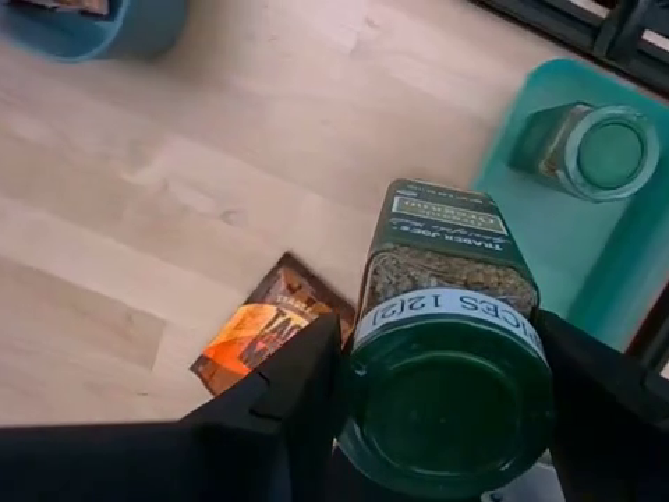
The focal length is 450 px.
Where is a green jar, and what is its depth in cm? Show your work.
Location: (443, 321)
Edge pixels: (354, 332), (544, 352)
Size in the image = √((544 − 354)² + (352 − 332)²) = 191 px
Actual size ≈ 3.6 cm
Depth = focal length × actual size / size in the image = 450 × 3.6 / 191 = 8.5 cm
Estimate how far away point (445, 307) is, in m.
0.08
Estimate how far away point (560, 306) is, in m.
0.34
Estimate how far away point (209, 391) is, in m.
0.35
